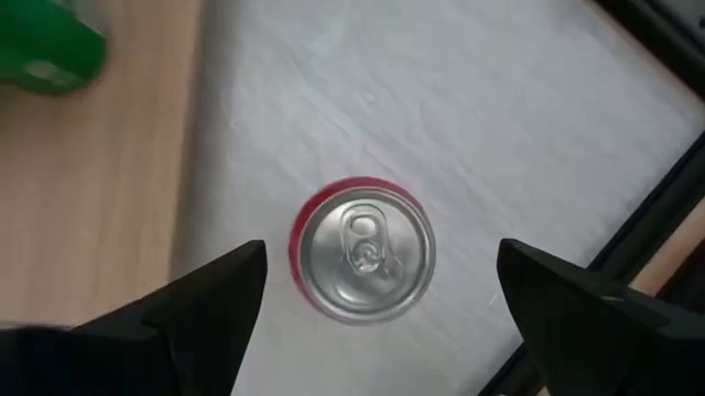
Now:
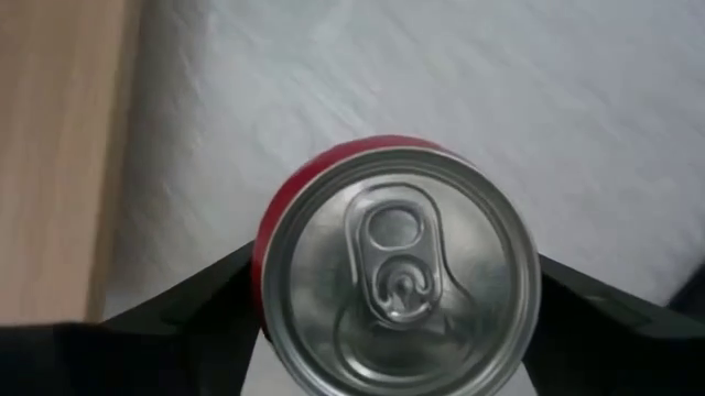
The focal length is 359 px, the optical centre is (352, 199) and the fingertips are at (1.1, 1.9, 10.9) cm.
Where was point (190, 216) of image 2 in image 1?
[228, 221]
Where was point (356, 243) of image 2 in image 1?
[344, 233]
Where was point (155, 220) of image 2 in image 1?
[204, 225]
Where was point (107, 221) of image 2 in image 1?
[179, 232]
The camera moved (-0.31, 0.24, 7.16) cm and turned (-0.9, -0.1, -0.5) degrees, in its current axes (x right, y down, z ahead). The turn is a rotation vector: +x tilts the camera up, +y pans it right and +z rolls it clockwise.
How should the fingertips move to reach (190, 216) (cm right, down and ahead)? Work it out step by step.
In image 1: (228, 221)
Lens distortion: small
Corrected for the turn = (228, 221) rotated by (0.9, 0.1, 0.5) degrees = (229, 214)
Parallax in x = 229 - 190 = 39 px
Pixels from centre = 229 - 352 = -123 px
Depth = (focal length * move right - pixels from centre * move ahead) / parallax = (359 * (-0.31) - (-123) * 7.16) / 39 = (-111.29 - (-880.68)) / 39 = 769.39 / 39 = 19.7 cm
Right of the camera = (x - centre x) * depth / focal length = (190 - 352) * 19.7 / 359 = -8.9 cm
Down from the camera = (y - centre y) * depth / focal length = (216 - 199) * 19.7 / 359 = 0.9 cm
From the fingertips = (right, down, depth) - fingertips = (-8.9, 0.9, 19.7) - (1.1, 1.9, 10.9) = (-10.0, -1.0, 8.8) cm
Between the fingers? no
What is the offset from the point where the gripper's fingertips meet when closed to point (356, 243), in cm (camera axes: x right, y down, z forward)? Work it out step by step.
In image 1: (344, 233)
Lens distortion: small
Corrected for the turn = (344, 233) rotated by (0.9, 0.1, 0.5) degrees = (344, 227)
Parallax in y = 227 - 243 = -16 px
Pixels from centre = 227 - 199 = 28 px
Depth = (focal length * move down - pixels from centre * move ahead) / parallax = (359 * 0.24 - 28 * 7.16) / (-16) = (86.16 - 200.48) / (-16) = -114.32 / (-16) = 7.1 cm
Right of the camera = (x - centre x) * depth / focal length = (356 - 352) * 7.1 / 359 = 0.1 cm
Down from the camera = (y - centre y) * depth / focal length = (243 - 199) * 7.1 / 359 = 0.9 cm
From the fingertips = (right, down, depth) - fingertips = (0.1, 0.9, 7.1) - (1.1, 1.9, 10.9) = (-1.0, -1.0, -3.8) cm
Between the fingers? no
